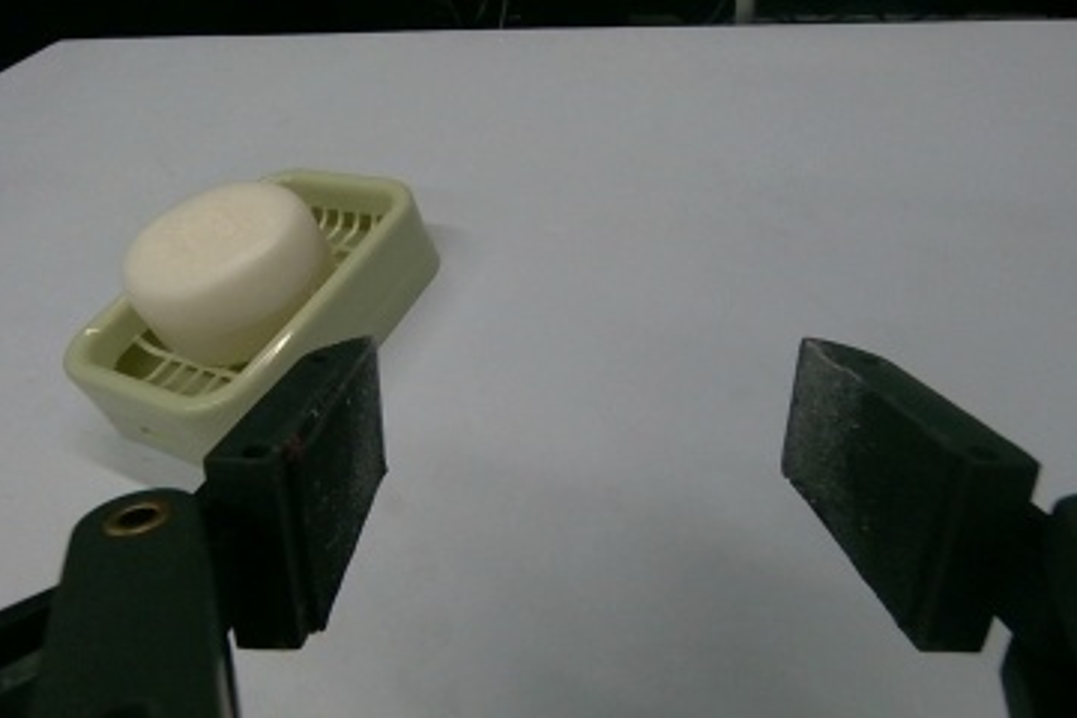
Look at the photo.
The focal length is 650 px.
lens-to-round white soap bar at pixel <231, 261> distance	20.1 centimeters
the round white soap bar at pixel <231, 261> width	6.4 centimeters
